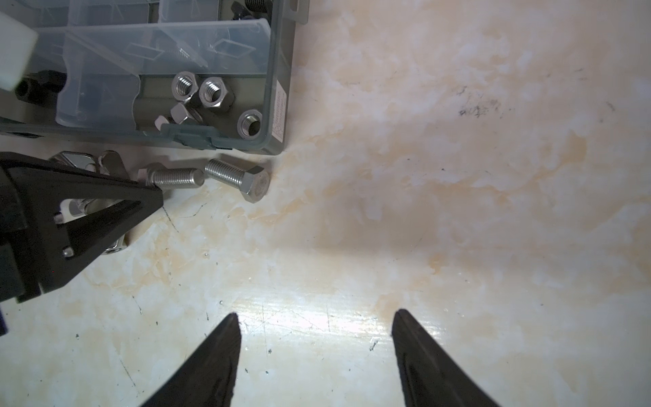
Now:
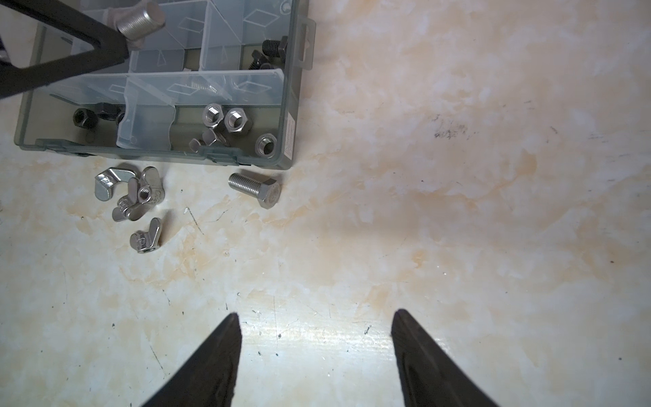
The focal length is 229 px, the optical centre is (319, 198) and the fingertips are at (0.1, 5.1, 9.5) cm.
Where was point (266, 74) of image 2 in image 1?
[247, 26]
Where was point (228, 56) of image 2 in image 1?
[200, 9]
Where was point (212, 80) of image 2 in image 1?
[182, 40]
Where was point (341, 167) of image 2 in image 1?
[343, 152]
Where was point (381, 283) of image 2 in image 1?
[391, 291]
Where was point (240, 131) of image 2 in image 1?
[219, 106]
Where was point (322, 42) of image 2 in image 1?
out of view
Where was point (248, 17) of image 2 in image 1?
out of view
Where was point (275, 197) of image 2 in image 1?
[263, 188]
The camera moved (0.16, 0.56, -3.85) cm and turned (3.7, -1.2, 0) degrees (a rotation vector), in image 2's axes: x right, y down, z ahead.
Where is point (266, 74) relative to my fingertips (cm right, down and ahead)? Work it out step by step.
Match in image 1: (247, 26)
Lens distortion: small
Without the rotation = (247, 26) rotated by (-3.7, 1.2, 0) degrees = (255, 49)
Parallax in y = 49 − 74 = -25 px
Pixels from centre = 49 − 198 = -149 px
Depth = (focal length × move down − pixels from centre × move ahead) ÷ parallax = (229 × 0.56 − (-149) × (-3.85)) ÷ (-25) = (128.24 − 573.65) ÷ (-25) = -445.41 ÷ (-25) = 17.8 cm
Right of the camera ≈ -4.1 cm
Down from the camera ≈ -9.0 cm
From the fingertips = (right, down, depth) − fingertips = (-4.1, -9.0, 17.8) − (0.1, 5.1, 9.5) = (-4.2, -14.1, 8.3) cm
If I closed now, would that point be between the fingertips? no
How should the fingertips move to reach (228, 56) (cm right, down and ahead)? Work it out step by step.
Match in image 1: (200, 9)
Lens distortion: small
Without the rotation = (200, 9) rotated by (-3.7, 1.2, 0) degrees = (212, 34)
Parallax in y = 34 − 56 = -22 px
Pixels from centre = 34 − 198 = -164 px
Depth = (focal length × move down − pixels from centre × move ahead) ÷ parallax = (229 × 0.56 − (-164) × (-3.85)) ÷ (-22) = (128.24 − 631.4) ÷ (-22) = -503.16 ÷ (-22) = 22.9 cm
Right of the camera ≈ -9.1 cm
Down from the camera ≈ -13.3 cm
From the fingertips = (right, down, depth) − fingertips = (-9.1, -13.3, 22.9) − (0.1, 5.1, 9.5) = (-9.2, -18.4, 13.4) cm
If I closed now, would that point be between the fingertips? no
